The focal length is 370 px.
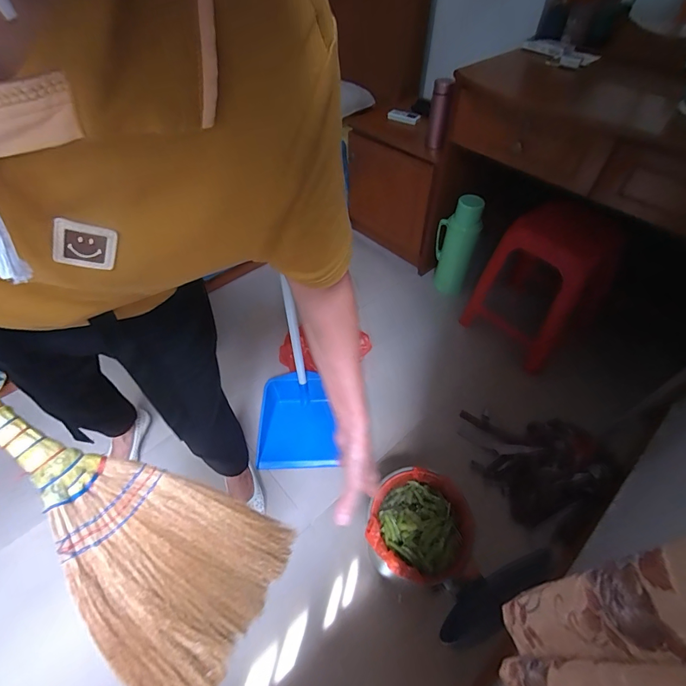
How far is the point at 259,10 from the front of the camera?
0.17 m

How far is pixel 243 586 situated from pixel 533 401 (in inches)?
46.76

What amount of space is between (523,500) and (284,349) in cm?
85.2

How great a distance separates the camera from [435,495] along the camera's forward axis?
84.8cm

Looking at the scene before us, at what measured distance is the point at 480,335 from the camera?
1.46 m

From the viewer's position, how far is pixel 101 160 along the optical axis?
0.575 ft

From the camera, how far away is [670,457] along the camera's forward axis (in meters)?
1.10

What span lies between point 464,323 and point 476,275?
0.19 metres

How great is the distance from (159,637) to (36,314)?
360 mm

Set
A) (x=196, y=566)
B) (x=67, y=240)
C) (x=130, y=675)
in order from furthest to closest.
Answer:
(x=196, y=566), (x=130, y=675), (x=67, y=240)

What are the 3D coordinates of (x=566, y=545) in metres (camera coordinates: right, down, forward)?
(0.556, 0.502, 0.928)

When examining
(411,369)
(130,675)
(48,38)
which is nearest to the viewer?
(48,38)

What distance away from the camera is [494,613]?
671 millimetres

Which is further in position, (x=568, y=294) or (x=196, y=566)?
(x=568, y=294)

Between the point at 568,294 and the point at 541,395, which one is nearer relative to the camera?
the point at 568,294

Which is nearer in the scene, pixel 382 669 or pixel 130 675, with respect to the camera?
pixel 130 675

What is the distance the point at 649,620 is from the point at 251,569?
0.43 metres

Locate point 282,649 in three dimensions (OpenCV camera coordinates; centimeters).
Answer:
(-13.5, 68.2, 83.1)

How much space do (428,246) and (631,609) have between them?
4.725 ft

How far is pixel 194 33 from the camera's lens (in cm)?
15.8

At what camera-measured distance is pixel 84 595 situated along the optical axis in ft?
1.26

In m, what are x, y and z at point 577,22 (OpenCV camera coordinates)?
(0.711, -0.973, 1.135)

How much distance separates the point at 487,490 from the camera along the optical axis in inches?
43.23
